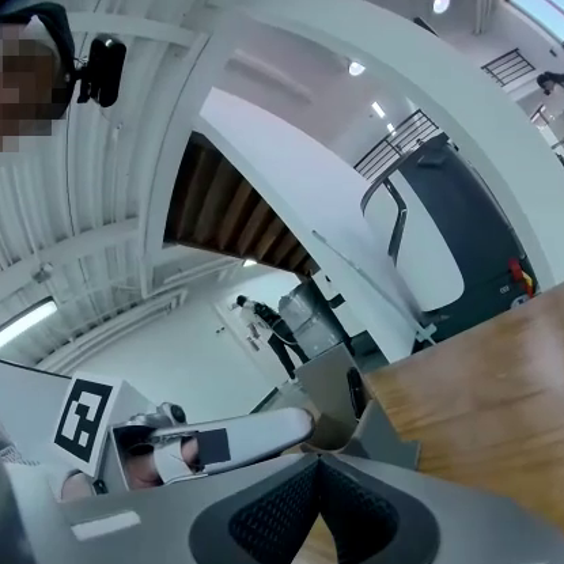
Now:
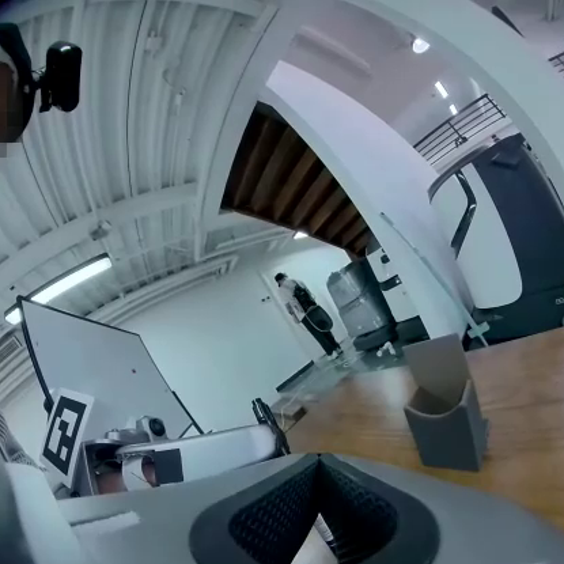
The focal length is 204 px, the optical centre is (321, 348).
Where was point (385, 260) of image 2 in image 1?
[328, 278]
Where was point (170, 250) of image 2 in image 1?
[117, 289]
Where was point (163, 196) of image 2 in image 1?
[106, 233]
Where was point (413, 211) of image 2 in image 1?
[348, 225]
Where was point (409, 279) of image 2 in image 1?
[351, 294]
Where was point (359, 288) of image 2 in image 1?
[310, 309]
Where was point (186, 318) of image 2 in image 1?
[140, 359]
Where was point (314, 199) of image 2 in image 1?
[257, 225]
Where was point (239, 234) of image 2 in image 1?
[186, 267]
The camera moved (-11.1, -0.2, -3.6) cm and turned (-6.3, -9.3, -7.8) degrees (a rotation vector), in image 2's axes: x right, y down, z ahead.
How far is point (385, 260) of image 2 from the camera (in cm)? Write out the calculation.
Same point in image 1: (328, 278)
Lens distortion: too large to triangulate
Depth by eye ≈ 175.6 cm
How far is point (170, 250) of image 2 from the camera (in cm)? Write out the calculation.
Same point in image 1: (117, 289)
Lens distortion: too large to triangulate
Depth by eye ≈ 231.6 cm
